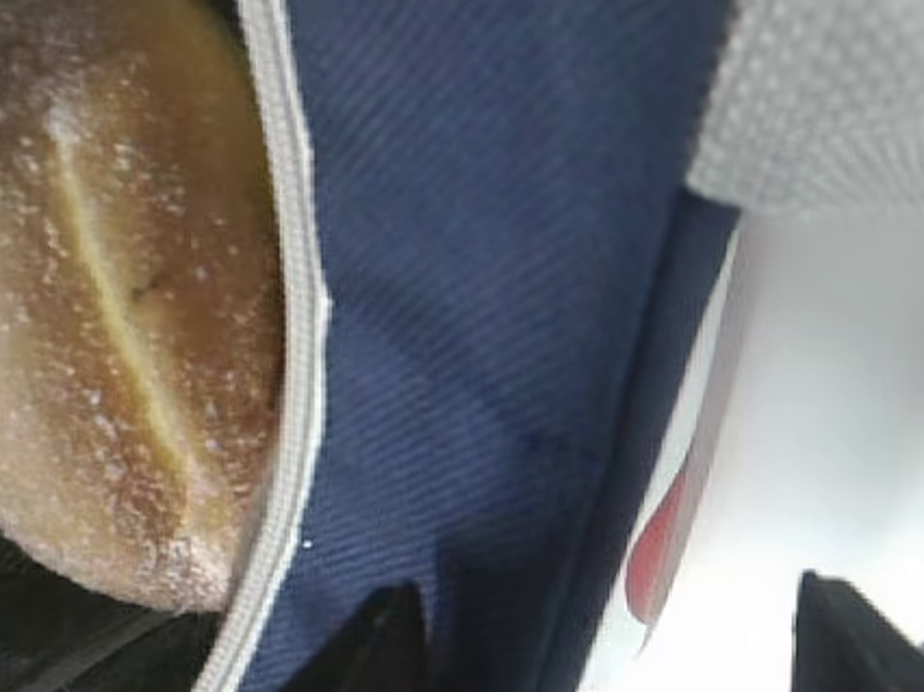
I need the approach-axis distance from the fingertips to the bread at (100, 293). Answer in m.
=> ~0.051 metres.
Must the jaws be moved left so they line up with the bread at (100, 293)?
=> Yes.
